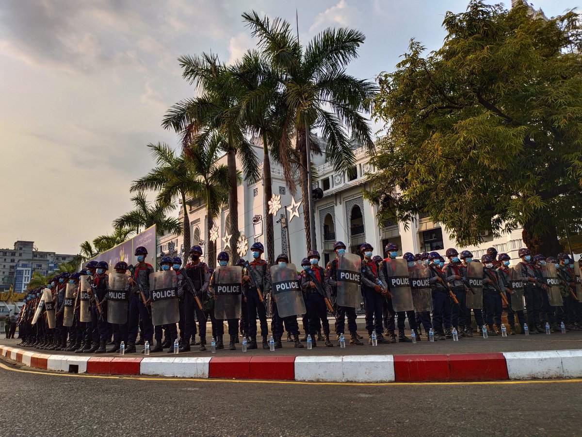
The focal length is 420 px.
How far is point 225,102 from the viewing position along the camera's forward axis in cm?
1661

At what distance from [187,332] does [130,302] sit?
4.32 feet

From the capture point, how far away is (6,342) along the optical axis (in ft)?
60.7

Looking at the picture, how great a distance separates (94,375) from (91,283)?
11.3 ft

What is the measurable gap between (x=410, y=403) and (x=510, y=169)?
8.07 meters

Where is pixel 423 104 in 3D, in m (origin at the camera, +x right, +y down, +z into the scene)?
(3.51, -3.02, 11.15)

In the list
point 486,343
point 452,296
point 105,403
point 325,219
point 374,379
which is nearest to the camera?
point 105,403

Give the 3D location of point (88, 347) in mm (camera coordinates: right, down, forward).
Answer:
(-4488, 2858, 9281)

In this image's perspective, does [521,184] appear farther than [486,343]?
Yes

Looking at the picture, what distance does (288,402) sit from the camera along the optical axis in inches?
143

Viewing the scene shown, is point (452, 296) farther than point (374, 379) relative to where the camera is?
Yes

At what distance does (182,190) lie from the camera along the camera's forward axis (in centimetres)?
2247

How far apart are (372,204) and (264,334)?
7139 mm

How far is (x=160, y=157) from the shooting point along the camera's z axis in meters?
23.7

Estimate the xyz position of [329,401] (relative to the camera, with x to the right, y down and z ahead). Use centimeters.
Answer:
(34, 159, 366)

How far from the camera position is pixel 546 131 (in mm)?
9844

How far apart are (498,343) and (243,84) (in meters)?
12.1

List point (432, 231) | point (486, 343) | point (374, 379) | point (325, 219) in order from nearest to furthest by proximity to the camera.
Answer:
1. point (374, 379)
2. point (486, 343)
3. point (432, 231)
4. point (325, 219)

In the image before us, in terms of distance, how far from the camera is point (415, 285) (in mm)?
8203

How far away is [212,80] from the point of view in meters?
16.2

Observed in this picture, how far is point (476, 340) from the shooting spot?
7809 mm

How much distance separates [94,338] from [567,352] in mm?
8747
